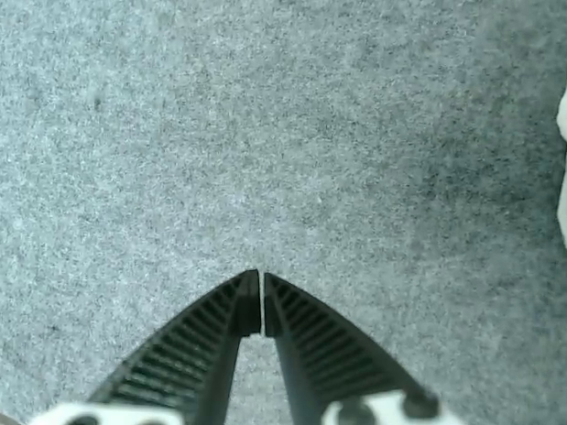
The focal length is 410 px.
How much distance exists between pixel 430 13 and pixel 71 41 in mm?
232

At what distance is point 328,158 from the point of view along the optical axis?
241 mm

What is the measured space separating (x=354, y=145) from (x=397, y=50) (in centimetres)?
5.7

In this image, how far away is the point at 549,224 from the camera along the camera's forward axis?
214 mm

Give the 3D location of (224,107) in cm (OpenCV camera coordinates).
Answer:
(-3.6, -6.5, 25.7)

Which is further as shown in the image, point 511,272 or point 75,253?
point 75,253

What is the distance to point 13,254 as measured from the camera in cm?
29.7

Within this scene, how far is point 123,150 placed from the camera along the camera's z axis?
0.900ft

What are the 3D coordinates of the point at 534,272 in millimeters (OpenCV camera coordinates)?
(130, 31, 216)

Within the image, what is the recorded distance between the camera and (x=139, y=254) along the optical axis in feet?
0.893

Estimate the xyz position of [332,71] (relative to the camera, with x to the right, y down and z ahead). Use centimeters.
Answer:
(2.9, -8.1, 24.0)

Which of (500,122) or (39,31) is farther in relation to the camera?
(39,31)

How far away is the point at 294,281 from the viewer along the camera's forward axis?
0.810 ft

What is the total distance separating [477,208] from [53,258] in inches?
10.78

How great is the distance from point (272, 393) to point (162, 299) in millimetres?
91

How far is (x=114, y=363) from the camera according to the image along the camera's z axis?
10.92 inches

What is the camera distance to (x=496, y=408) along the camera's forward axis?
0.219 metres

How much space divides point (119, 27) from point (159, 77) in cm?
4.6

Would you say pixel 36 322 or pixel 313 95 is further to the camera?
pixel 36 322

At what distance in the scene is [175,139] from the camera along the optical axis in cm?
26.5

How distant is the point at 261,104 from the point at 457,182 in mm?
121
